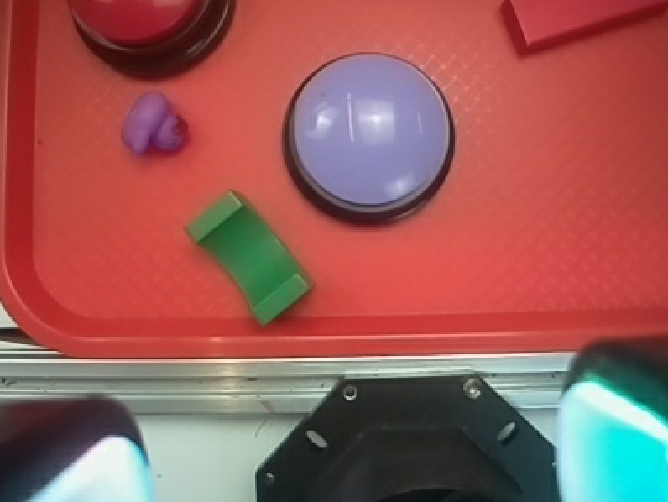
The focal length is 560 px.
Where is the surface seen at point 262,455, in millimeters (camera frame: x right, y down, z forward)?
(-36, 103, 283)

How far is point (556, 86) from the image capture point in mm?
286

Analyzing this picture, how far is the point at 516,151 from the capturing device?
28.5 cm

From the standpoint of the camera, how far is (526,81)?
0.938 ft

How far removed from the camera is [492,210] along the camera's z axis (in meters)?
0.285

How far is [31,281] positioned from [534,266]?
25.9 cm

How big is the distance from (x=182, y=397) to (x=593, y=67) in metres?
0.277

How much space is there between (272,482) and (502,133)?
0.680 ft

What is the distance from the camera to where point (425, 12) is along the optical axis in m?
0.288

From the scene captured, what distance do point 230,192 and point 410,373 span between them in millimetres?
123

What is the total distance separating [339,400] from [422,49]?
184 millimetres

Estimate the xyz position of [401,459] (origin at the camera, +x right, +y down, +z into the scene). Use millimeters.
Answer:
(27, 83, 221)

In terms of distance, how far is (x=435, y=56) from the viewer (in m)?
0.287

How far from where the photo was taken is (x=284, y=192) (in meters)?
0.287

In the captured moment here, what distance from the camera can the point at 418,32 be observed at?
288mm

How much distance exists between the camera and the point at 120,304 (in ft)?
0.940

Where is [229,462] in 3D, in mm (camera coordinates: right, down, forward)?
(-53, 107, 283)

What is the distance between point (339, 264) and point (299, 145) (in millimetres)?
65
